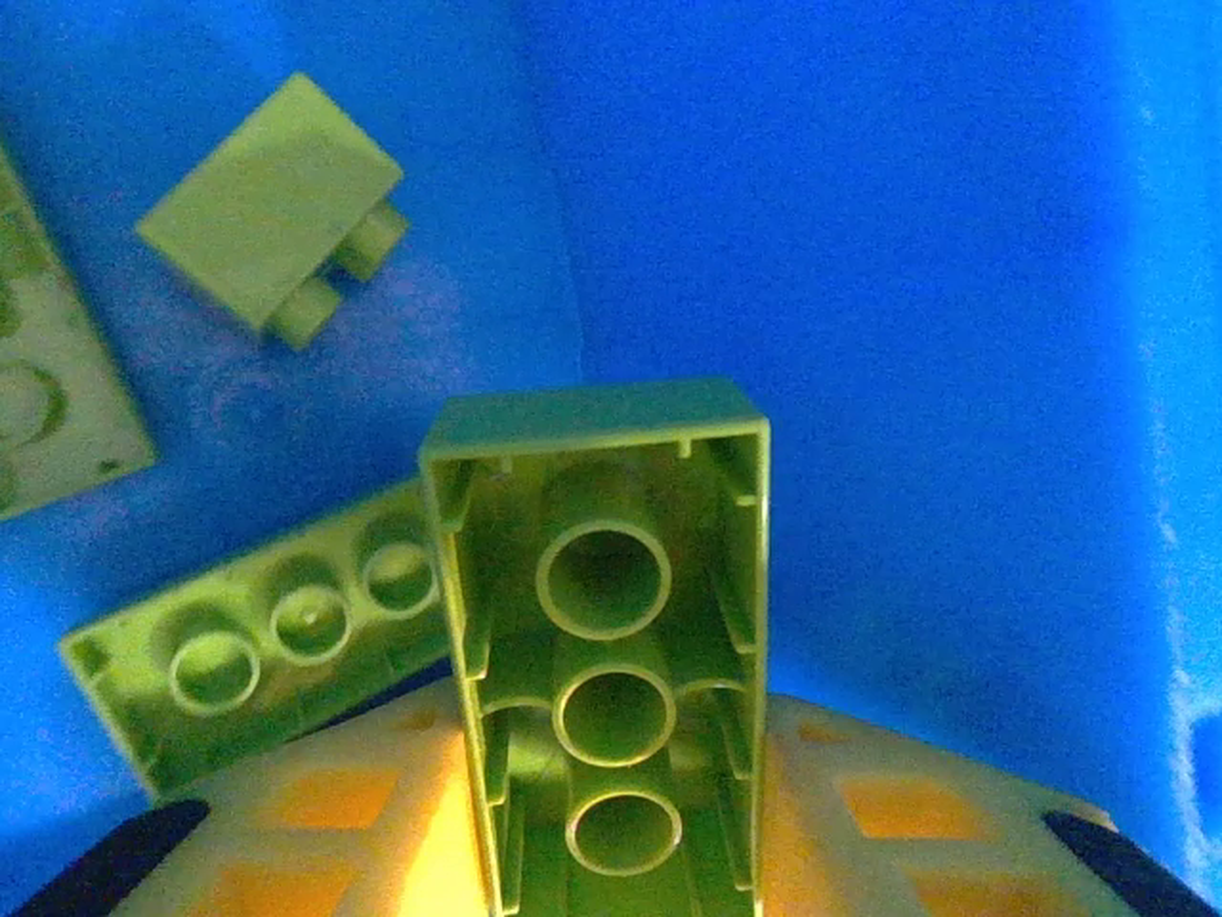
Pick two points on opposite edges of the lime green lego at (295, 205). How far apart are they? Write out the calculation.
Real size ≈ 3.0 cm
Edges: (212, 294), (363, 134)
Apparent size = √((363 − 212)² + (294 − 134)²) = 220 px
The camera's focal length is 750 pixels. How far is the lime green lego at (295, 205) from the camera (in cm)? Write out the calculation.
Distance from the camera = focal length × real size ÷ apparent size = 750 × 3.0 ÷ 220 = 10.2 cm
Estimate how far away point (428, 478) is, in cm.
7.0
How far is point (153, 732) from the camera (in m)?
0.12
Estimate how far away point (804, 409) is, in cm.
9.9
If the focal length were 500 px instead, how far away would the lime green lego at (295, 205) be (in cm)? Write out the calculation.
Distance from the camera = focal length × real size ÷ apparent size = 500 × 3.0 ÷ 220 = 6.8 cm
